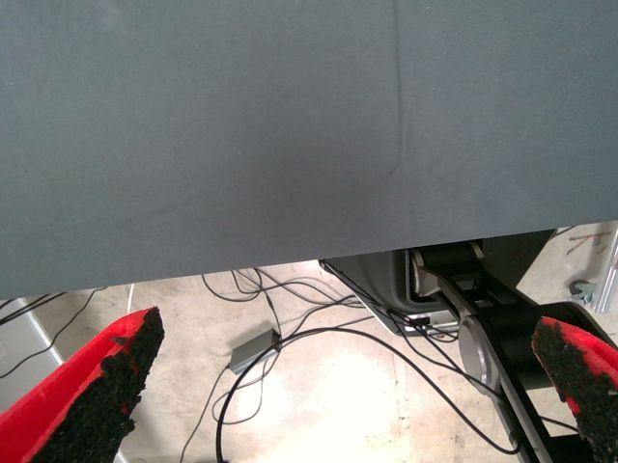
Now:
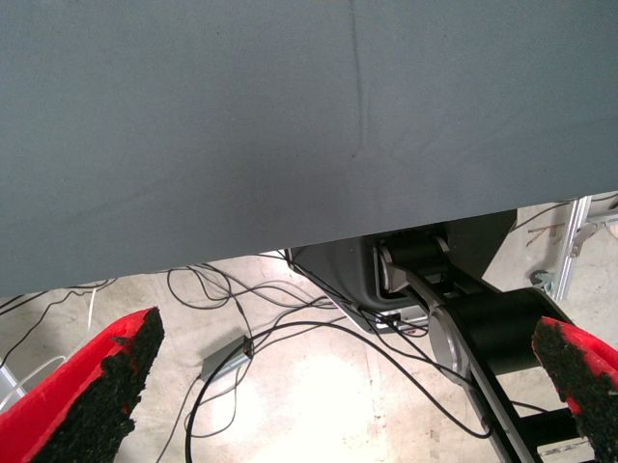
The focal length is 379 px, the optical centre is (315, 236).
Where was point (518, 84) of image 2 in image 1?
[565, 104]
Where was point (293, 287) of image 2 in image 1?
[322, 285]
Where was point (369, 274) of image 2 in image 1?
[400, 277]
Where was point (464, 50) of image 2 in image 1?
[510, 70]
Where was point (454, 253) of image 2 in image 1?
[489, 259]
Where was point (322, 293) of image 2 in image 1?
[351, 292]
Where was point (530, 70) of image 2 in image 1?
[579, 90]
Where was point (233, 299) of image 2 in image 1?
[263, 293]
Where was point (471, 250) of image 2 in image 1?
[507, 257]
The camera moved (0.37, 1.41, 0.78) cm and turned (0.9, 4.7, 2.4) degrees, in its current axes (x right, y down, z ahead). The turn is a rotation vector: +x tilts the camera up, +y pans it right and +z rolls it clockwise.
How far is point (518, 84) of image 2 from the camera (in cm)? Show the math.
In image 1: (565, 104)
Lens distortion: small
With the camera's turn undone = (565, 104) rotated by (-0.9, -4.7, -2.4) degrees = (516, 108)
Parallax in y = 108 − 84 = 24 px
Pixels from centre = 108 − 236 = -128 px
Depth = (focal length × move down − pixels from centre × move ahead) / parallax = (379 × 1.41 − (-128) × 0.78) / 24 = (534.39 − (-99.84)) / 24 = 634.23 / 24 = 26.4 cm
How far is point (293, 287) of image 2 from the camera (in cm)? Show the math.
In image 1: (322, 285)
Lens distortion: small
With the camera's turn undone = (322, 285) rotated by (-0.9, -4.7, -2.4) degrees = (293, 291)
Parallax in y = 291 − 287 = 4 px, too small to triangulate
Depth ≈ 152.4 cm
